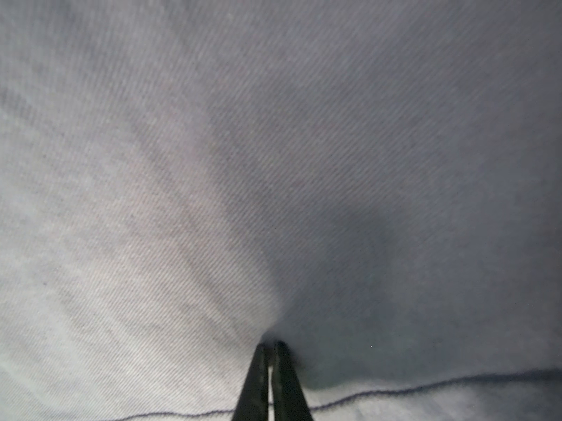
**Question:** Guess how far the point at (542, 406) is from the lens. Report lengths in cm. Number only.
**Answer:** 8.7

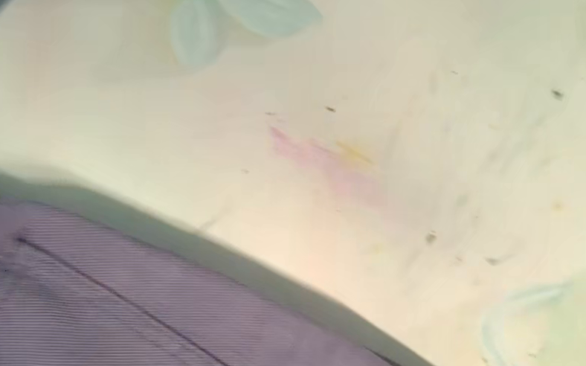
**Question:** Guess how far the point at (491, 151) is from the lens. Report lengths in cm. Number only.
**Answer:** 31.4

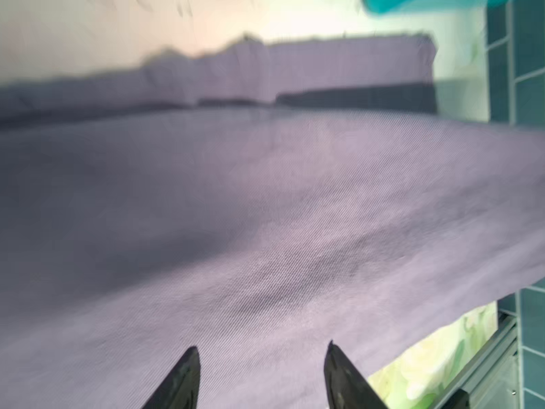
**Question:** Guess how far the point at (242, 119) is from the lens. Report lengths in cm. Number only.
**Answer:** 16.0

